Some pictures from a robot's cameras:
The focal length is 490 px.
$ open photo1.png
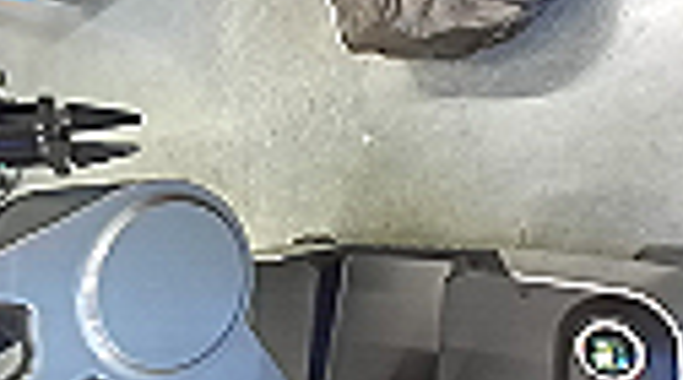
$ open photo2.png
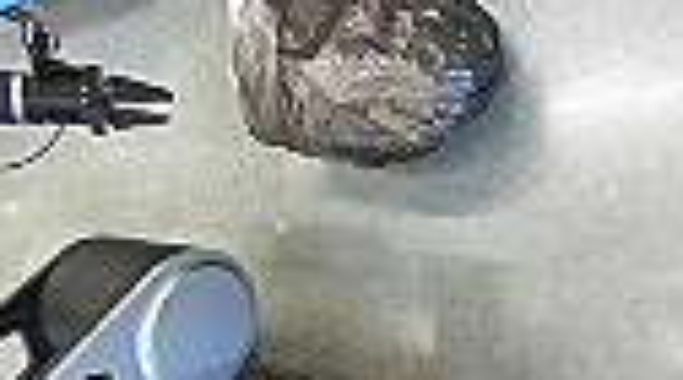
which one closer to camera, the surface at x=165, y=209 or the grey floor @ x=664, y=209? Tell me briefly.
Closer: the grey floor @ x=664, y=209
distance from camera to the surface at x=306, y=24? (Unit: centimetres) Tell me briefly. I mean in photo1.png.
Depth: 105.9 cm.
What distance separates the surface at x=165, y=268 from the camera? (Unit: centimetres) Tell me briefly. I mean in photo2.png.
About 41.4 cm.
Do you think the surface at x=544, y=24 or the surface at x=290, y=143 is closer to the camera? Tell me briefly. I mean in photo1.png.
Should be the surface at x=544, y=24.
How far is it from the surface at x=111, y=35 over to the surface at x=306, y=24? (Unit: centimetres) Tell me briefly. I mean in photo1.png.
Close to 88.8 cm.
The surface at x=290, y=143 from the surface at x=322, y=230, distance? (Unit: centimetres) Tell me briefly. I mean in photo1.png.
Roughly 21.0 cm in a straight line.
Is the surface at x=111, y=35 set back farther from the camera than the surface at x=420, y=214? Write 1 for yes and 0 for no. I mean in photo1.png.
1
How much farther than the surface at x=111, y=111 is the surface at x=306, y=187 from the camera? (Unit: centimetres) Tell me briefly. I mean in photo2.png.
Just about 25.2 cm.
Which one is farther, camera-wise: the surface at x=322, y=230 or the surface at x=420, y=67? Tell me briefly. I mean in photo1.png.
The surface at x=322, y=230, by depth.
